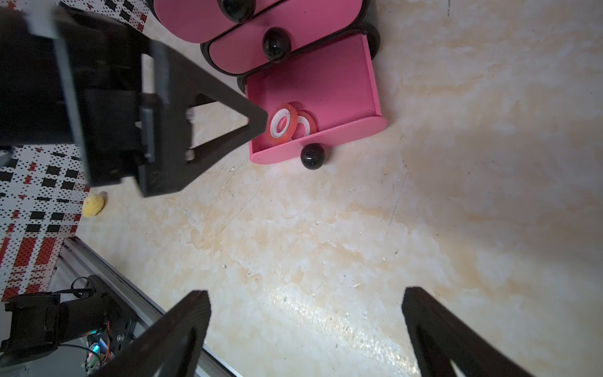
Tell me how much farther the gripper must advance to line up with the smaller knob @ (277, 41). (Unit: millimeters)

about 193 mm

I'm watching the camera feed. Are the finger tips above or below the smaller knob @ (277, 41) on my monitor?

below

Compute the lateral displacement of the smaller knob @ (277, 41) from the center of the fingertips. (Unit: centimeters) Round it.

left: 3 cm

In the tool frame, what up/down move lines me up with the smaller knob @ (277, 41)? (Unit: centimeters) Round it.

up: 11 cm

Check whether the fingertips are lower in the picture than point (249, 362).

no

